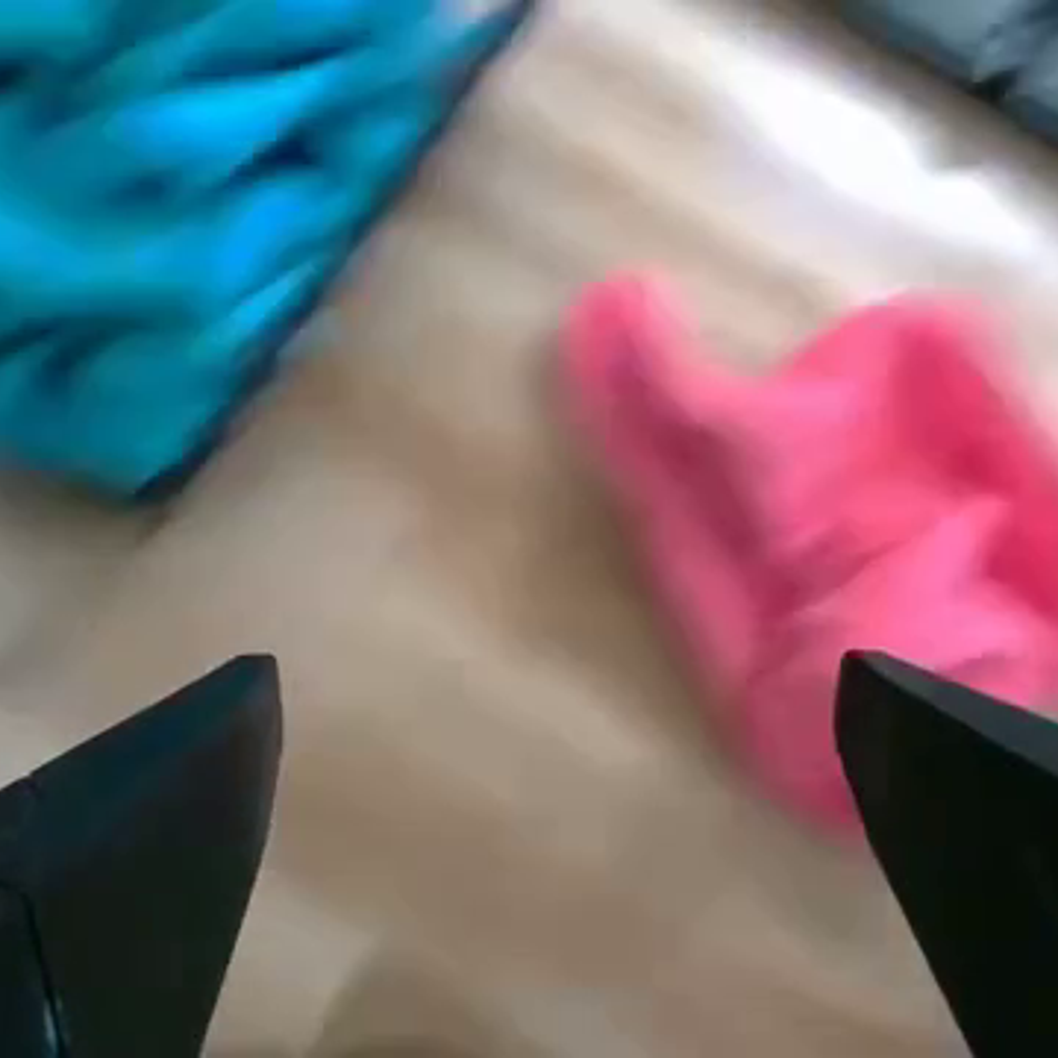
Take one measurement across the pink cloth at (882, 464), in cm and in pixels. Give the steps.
Real size ≈ 13.6 cm
Endpoints: (663, 596), (1001, 394)
Size in pixels = √((1001 − 663)² + (596 − 394)²) = 394 px
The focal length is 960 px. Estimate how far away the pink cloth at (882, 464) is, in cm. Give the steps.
Distance from the camera = focal length × real size / size in pixels = 960 × 13.6 / 394 = 33.1 cm
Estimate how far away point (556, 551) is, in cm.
33.5
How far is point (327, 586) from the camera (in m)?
0.319
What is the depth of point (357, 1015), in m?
0.290
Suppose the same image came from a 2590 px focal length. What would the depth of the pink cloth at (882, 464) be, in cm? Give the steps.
Distance from the camera = focal length × real size / size in pixels = 2590 × 13.6 / 394 = 89.4 cm
